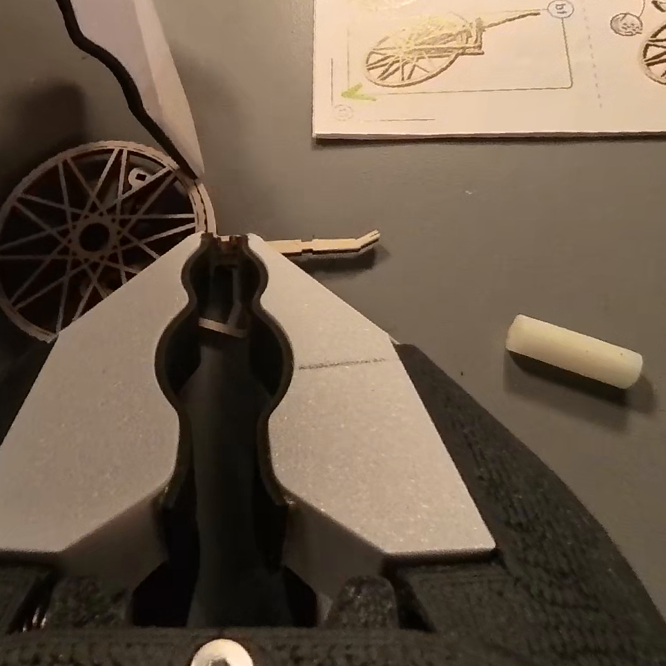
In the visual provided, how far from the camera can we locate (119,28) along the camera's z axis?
12.3cm

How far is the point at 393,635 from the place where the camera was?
58mm

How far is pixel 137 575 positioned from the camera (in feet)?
0.23

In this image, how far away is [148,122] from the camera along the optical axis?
139 millimetres

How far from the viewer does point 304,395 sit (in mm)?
87

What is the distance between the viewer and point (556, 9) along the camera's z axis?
7.26 inches

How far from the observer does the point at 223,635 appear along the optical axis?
0.06m

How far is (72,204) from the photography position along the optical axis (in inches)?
6.05

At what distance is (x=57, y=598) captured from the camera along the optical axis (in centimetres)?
5.7
